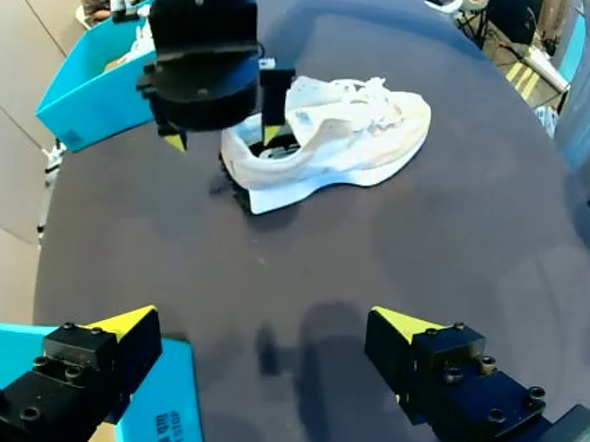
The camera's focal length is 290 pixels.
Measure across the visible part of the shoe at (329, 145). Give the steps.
True size ≈ 13.6 cm
Edges: (312, 77), (339, 185)
Size in pixels = √((339 − 312)² + (185 − 77)²) = 111 px
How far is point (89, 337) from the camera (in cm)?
6.7
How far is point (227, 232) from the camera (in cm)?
37.8
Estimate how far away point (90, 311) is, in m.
0.36
